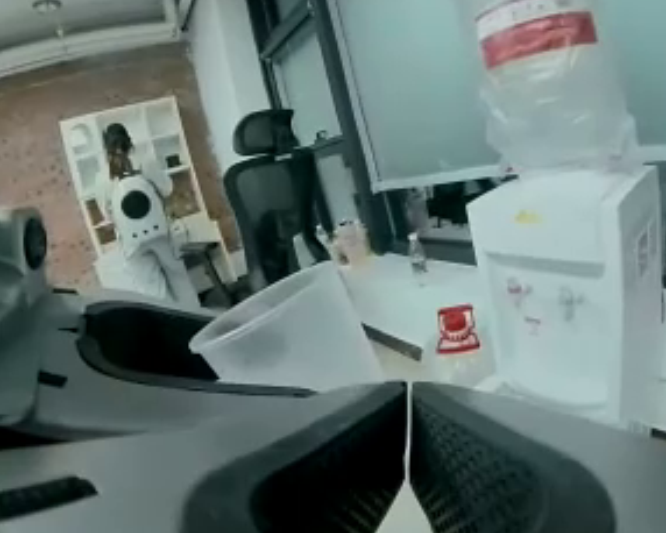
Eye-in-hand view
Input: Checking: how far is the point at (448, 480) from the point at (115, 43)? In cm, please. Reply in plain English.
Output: Roughly 369 cm.
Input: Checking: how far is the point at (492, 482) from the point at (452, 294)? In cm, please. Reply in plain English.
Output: Roughly 129 cm.
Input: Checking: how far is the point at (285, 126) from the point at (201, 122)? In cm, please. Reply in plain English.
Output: Roughly 215 cm.
